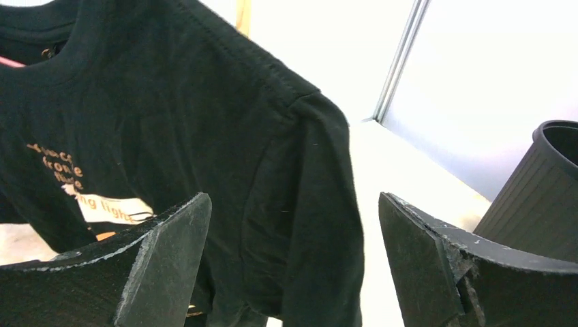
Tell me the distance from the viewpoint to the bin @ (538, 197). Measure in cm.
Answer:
approx. 43.9 centimetres
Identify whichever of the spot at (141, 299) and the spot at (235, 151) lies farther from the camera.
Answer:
the spot at (235, 151)
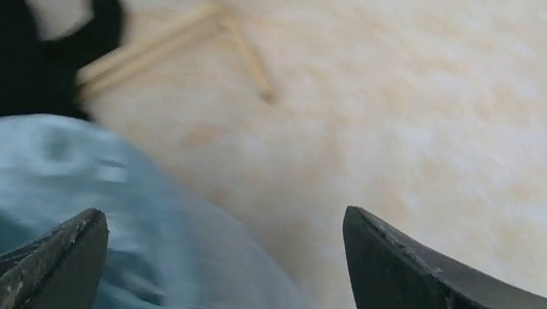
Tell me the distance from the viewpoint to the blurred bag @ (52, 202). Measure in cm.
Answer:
approx. 26.1 centimetres
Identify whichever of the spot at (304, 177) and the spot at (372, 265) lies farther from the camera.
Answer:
the spot at (304, 177)
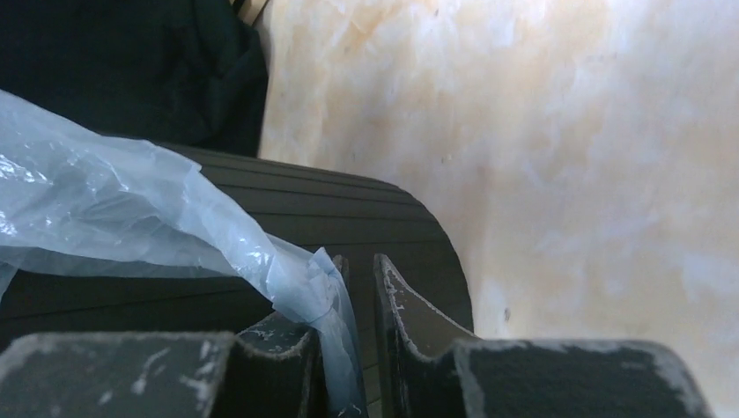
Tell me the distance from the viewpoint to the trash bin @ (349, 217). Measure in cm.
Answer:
approx. 19.0 centimetres
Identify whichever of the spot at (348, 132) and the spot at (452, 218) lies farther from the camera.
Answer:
the spot at (348, 132)
